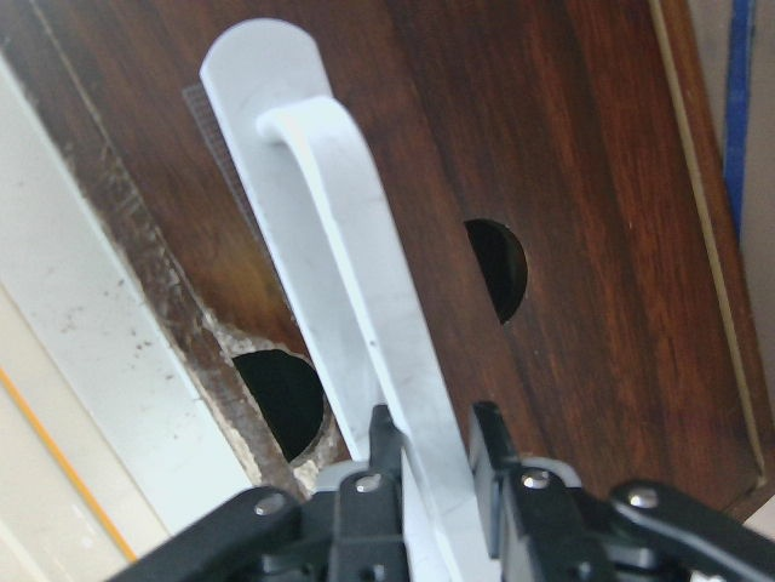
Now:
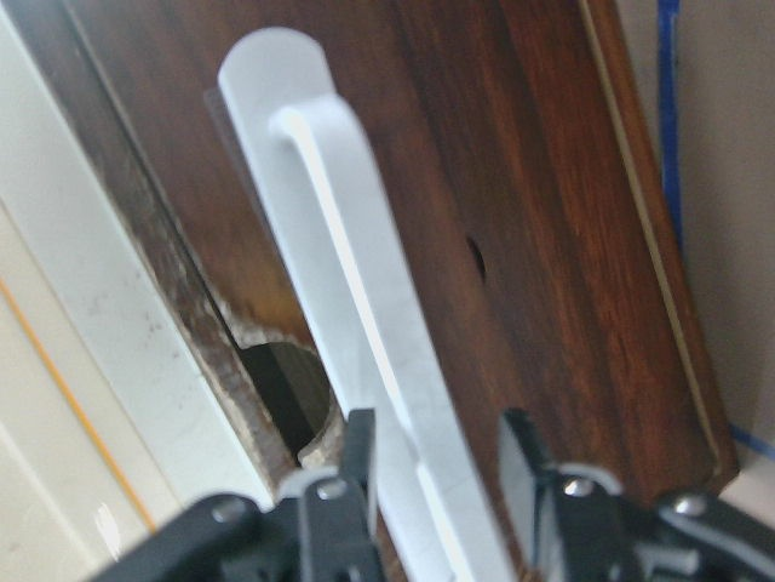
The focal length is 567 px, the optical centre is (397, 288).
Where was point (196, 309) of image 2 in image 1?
[192, 325]
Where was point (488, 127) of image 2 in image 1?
[535, 103]
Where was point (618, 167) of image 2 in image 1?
[677, 150]
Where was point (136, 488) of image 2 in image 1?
[125, 532]
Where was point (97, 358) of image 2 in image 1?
[73, 384]
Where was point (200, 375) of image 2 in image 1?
[198, 399]
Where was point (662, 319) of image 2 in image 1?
[716, 321]
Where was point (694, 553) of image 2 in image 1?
on the gripper
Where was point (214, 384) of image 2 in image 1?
[215, 412]
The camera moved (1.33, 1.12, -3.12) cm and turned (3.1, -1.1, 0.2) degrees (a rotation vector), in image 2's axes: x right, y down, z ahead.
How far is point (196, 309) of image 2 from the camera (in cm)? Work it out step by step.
Match in image 1: (192, 325)
Lens distortion: small
With the camera's turn undone = (192, 325) rotated by (-3.1, 1.1, -0.2) degrees = (203, 356)
Shift in y = 356 - 309 = 47 px
Pixels from centre = 356 - 288 = 68 px
Depth = (focal length * move down - pixels from centre * move ahead) / shift = (567 * 1.12 - 68 * (-3.12)) / 47 = (635.04 - (-212.16)) / 47 = 847.2 / 47 = 18.0 cm
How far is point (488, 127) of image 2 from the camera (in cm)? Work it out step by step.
Match in image 1: (535, 103)
Lens distortion: small
With the camera's turn undone = (535, 103) rotated by (-3.1, 1.1, -0.2) degrees = (544, 135)
Shift in x = 544 - 488 = 56 px
Pixels from centre = 544 - 397 = 147 px
Depth = (focal length * move right - pixels from centre * move ahead) / shift = (567 * 1.33 - 147 * (-3.12)) / 56 = (754.11 - (-458.64)) / 56 = 1212.75 / 56 = 21.7 cm
